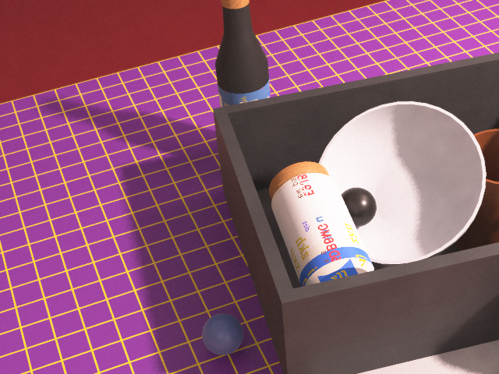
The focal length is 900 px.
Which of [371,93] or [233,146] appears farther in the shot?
[371,93]

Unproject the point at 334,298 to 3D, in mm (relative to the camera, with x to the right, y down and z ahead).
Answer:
(72, 96, 766)

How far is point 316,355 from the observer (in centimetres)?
80.8

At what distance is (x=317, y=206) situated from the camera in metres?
0.810

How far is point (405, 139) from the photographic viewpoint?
920mm

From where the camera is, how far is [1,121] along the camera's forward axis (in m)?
1.207

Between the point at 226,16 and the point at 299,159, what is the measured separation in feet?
0.611

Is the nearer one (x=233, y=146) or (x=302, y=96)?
(x=233, y=146)

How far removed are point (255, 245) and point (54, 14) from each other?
82.30 inches

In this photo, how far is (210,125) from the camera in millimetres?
1164

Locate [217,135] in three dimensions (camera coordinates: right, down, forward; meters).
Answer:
(-0.035, -0.057, 0.986)

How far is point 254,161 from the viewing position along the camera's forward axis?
102.3cm

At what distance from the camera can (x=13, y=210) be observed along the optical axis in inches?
41.83

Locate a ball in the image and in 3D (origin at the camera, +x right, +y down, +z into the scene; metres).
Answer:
(222, 334), at (-0.025, 0.139, 0.845)

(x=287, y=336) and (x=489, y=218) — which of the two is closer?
(x=287, y=336)

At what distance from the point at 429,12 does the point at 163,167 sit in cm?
50.1

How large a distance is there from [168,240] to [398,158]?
27.1 centimetres

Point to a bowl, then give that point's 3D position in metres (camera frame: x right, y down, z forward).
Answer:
[409,178], at (0.164, -0.009, 0.914)

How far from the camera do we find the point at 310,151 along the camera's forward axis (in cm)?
103.3
